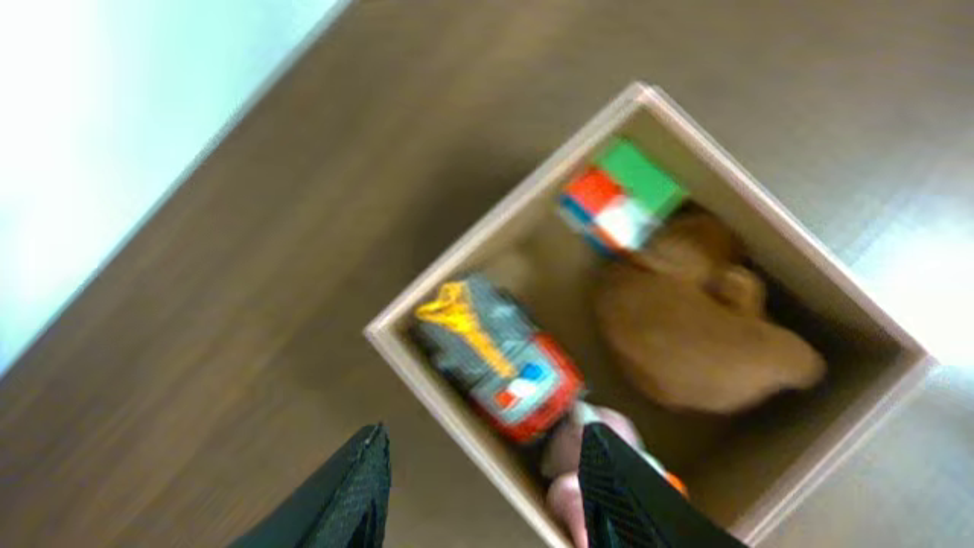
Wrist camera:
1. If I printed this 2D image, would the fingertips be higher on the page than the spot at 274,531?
Yes
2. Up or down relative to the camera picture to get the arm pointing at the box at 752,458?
Down
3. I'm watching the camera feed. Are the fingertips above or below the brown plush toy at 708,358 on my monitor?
Below
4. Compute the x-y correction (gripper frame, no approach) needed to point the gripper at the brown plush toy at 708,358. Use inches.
Right by 4.5 inches / down by 3.0 inches
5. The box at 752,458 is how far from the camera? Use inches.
10.4 inches
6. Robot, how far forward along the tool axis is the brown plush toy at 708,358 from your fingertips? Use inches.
5.4 inches
